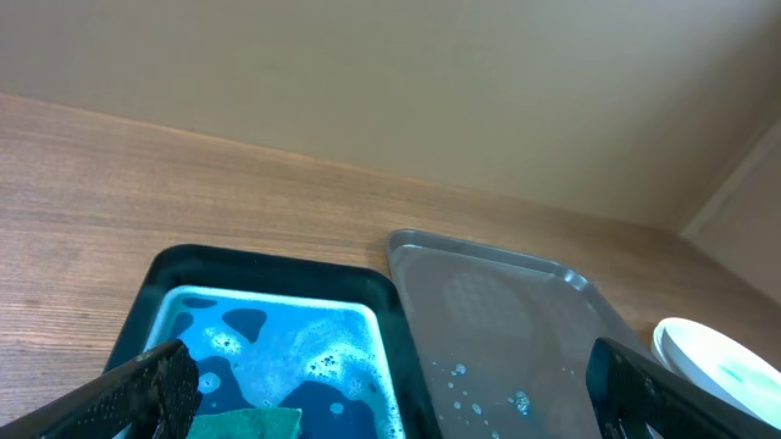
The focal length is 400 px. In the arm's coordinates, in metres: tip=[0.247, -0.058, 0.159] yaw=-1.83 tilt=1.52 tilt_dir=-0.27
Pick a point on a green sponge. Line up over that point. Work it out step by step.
Green sponge: at (250, 422)
Spot straight below the gripper: below the image
Gap right in the image: about -0.030 m
Gap up in the image: about 0.065 m
Image right, in the arm's axes = (cos(yaw), sin(yaw)) = (cos(-1.83), sin(-1.83)) = (-0.256, -0.967)
Image up, in the arm's axes = (-sin(yaw), cos(yaw)) = (0.967, -0.256)
Move = gap right * image right + gap up * image up = -0.030 * (-0.256, -0.967) + 0.065 * (0.967, -0.256) = (0.071, 0.012) m
Goal = tip + move = (0.247, -0.058) + (0.071, 0.012) = (0.318, -0.046) m
Length of the move = sqrt(0.071^2 + 0.012^2) = 0.072 m
Lined up before the move (within 0.02 m)? 0.072 >= 0.02, so no
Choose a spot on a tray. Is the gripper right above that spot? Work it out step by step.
Tray: at (291, 327)
Spot straight below the gripper: below the image
Gap right in the image: about -0.024 m
Gap up in the image: about 0.165 m
Image right, in the arm's axes = (cos(yaw), sin(yaw)) = (cos(-1.83), sin(-1.83)) = (-0.256, -0.967)
Image up, in the arm's axes = (-sin(yaw), cos(yaw)) = (0.967, -0.256)
Move = gap right * image right + gap up * image up = -0.024 * (-0.256, -0.967) + 0.165 * (0.967, -0.256) = (0.166, -0.019) m
Goal = tip + move = (0.247, -0.058) + (0.166, -0.019) = (0.413, -0.077) m
Length of the move = sqrt(0.166^2 + (-0.019)^2) = 0.167 m
Lined up (within 0.02 m)? 0.167 >= 0.02, so no
